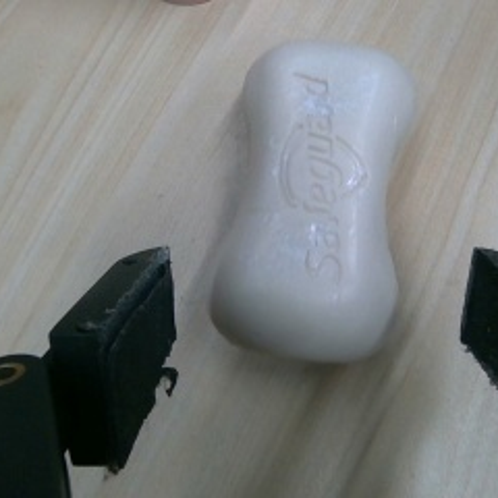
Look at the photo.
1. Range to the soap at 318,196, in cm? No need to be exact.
11 cm
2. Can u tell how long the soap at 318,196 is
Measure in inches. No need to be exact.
3 in
